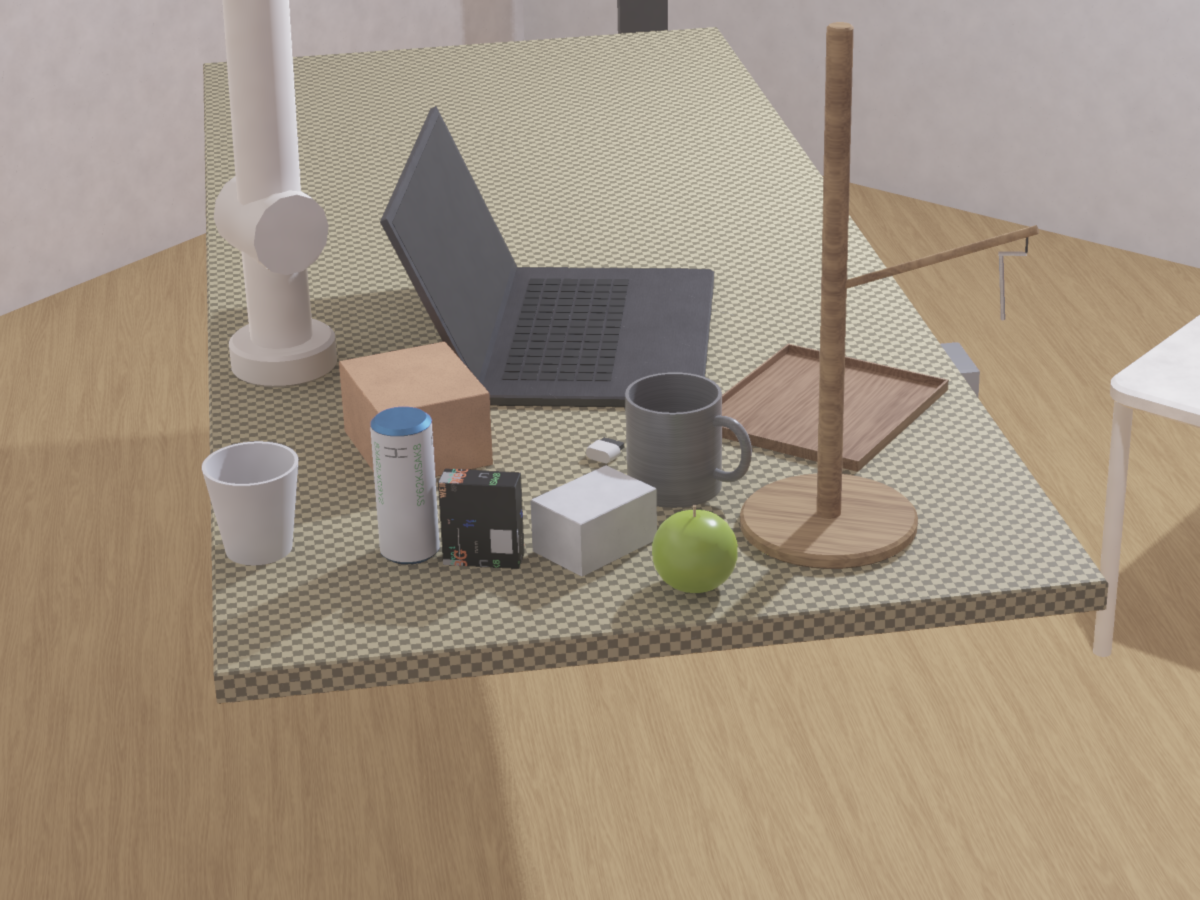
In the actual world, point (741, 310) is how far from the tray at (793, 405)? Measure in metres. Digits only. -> 0.25
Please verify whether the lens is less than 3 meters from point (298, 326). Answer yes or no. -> yes
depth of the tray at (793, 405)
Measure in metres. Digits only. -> 2.31
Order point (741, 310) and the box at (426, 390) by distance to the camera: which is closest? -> box at (426, 390)
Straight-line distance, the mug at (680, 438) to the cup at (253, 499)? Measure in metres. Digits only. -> 0.39
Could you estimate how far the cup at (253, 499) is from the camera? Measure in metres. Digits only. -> 2.02
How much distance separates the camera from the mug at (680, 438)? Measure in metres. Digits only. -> 2.10
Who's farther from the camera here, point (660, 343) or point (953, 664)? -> point (953, 664)
